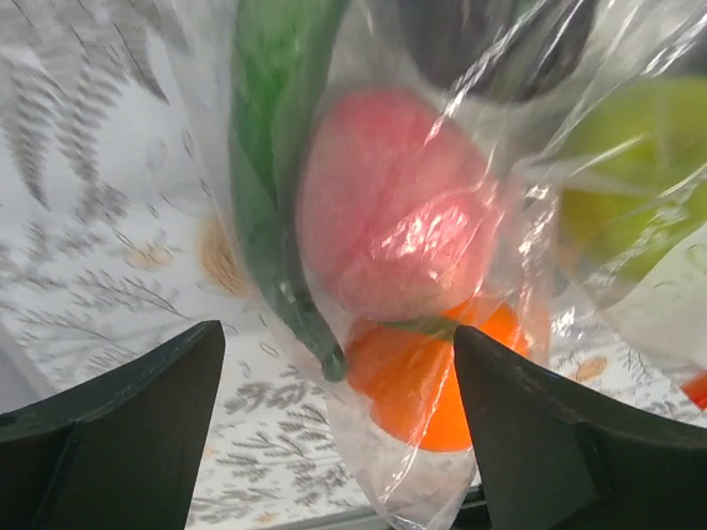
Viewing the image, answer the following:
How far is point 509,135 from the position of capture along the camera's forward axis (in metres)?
0.187

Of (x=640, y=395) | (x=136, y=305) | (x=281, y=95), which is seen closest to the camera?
(x=281, y=95)

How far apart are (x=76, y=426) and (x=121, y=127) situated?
139 mm

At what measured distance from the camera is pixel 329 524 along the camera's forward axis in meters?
0.356

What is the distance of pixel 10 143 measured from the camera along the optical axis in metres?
0.175

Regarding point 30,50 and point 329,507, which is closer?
point 30,50

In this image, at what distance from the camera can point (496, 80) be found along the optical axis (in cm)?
18.1

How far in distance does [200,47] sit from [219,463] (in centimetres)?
23.8

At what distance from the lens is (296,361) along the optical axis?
255 mm

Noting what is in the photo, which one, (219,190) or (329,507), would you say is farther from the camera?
(329,507)

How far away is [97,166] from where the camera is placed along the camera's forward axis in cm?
18.4

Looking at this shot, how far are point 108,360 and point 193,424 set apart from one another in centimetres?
14.2

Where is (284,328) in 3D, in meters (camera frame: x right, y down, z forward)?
(-0.034, 0.032, 0.242)

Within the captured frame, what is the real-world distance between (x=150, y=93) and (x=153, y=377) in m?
0.118

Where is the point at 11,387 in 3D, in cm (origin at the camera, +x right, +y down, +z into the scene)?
(-17.4, 6.2, 23.9)

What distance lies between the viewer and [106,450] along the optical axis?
3.00 inches

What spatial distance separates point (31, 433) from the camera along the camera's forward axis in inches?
2.48

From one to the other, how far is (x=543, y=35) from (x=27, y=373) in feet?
0.905

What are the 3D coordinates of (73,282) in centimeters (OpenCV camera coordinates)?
(-12.4, 0.8, 21.0)

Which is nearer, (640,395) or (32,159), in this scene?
(32,159)

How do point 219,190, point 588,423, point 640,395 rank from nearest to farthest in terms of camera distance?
point 588,423
point 219,190
point 640,395

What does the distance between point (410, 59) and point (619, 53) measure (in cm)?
8.1

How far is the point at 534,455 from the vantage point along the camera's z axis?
0.291ft
